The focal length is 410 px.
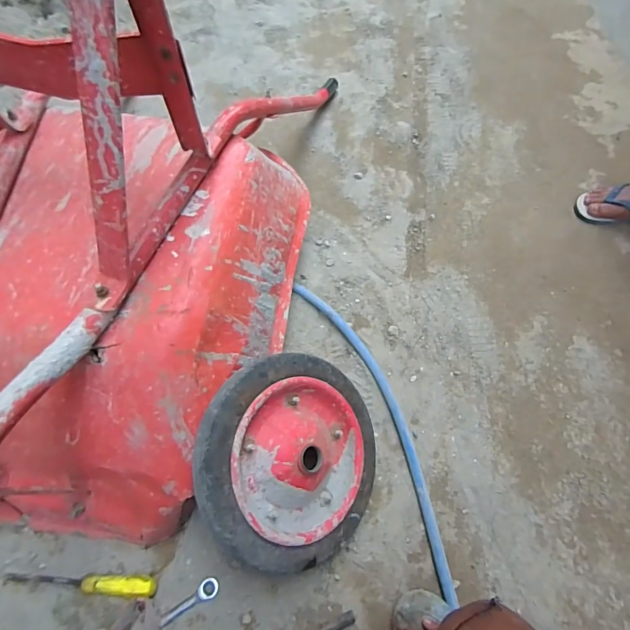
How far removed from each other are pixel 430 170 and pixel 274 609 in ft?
3.268

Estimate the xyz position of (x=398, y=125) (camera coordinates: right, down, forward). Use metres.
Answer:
(0.226, -0.517, 1.142)

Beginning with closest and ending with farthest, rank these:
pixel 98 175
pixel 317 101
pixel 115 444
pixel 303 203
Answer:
pixel 98 175 → pixel 115 444 → pixel 303 203 → pixel 317 101

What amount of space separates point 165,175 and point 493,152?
34.25 inches

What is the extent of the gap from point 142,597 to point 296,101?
96.1 cm

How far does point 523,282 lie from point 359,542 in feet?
2.086

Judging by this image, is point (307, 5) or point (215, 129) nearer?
point (215, 129)

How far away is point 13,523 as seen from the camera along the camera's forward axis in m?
0.591

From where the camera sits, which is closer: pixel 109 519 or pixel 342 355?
pixel 109 519

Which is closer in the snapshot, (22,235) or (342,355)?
(22,235)

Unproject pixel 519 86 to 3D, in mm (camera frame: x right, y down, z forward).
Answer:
(597, -667, 1242)

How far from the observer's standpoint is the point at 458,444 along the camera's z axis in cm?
71.5

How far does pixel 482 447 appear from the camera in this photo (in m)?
0.715

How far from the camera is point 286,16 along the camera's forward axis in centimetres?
137.5

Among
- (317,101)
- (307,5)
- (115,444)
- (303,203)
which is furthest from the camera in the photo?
(307,5)

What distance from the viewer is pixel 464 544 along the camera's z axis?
2.087 feet

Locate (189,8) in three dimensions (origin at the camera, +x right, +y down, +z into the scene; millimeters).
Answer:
(-400, -972, 1320)

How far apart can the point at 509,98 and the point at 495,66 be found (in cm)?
15.8

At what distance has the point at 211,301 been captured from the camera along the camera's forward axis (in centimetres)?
55.7

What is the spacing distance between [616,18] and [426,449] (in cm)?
170.8

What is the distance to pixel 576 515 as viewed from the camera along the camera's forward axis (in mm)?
669

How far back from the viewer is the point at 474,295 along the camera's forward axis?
0.879 meters

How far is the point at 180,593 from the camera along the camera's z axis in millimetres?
573
